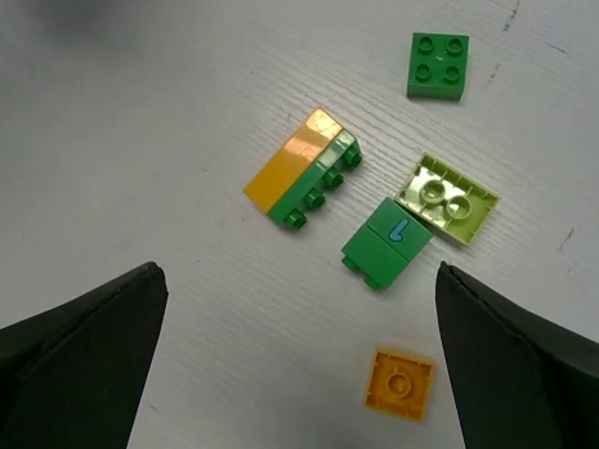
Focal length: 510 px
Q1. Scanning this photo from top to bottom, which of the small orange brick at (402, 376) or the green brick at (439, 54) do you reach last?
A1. the small orange brick

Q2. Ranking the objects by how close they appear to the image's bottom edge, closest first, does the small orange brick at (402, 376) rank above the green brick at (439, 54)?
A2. yes

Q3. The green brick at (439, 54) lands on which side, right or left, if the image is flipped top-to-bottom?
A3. right

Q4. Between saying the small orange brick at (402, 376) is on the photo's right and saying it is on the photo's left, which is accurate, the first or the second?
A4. the first

